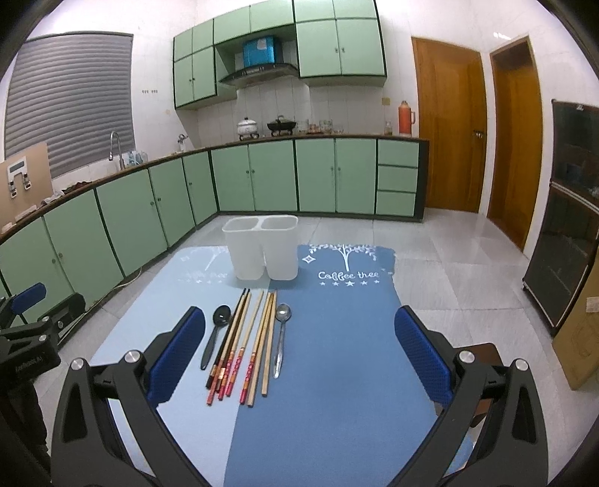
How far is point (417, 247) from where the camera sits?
158.0 centimetres

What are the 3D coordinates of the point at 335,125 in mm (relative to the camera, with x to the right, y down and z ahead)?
(383, -1285, 2205)

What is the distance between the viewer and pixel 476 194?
2.083 m

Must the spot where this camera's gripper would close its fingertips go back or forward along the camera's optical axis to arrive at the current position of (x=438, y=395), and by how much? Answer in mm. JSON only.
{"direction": "back", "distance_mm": 72}

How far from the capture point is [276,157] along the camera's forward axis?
2023 mm

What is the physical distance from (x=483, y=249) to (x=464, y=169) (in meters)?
1.107

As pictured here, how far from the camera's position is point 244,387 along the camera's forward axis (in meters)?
0.262

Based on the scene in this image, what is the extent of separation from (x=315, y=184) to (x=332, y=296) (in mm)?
1749

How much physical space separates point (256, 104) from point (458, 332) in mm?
2803

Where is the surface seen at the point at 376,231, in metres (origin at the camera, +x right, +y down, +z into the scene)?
(0.642, -0.114, 1.844)

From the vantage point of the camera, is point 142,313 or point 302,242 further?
point 302,242

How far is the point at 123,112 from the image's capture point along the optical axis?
1.433 meters

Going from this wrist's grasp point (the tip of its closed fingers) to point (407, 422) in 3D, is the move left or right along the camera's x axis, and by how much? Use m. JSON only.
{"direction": "right", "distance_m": 0.134}

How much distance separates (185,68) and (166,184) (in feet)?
5.093

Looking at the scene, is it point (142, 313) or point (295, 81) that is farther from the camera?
point (295, 81)

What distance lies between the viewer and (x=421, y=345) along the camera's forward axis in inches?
3.00

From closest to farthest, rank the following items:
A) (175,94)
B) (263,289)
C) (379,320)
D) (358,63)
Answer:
(379,320)
(263,289)
(358,63)
(175,94)

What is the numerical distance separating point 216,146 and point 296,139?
0.856m

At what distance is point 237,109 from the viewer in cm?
235.6

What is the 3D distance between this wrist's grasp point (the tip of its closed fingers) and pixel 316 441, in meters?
0.206

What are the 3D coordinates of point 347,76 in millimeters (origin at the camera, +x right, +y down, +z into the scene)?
(422, -1494, 1595)

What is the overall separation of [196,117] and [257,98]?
2.984ft

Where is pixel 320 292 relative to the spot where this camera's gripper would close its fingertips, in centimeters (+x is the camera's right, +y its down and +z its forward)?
(4.0, 5.7, 32.2)

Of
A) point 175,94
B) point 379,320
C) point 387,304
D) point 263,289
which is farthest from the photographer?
point 175,94

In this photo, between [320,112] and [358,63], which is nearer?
[358,63]

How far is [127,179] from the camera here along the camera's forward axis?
48.67 inches

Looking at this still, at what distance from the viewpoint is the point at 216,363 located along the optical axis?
0.291 m
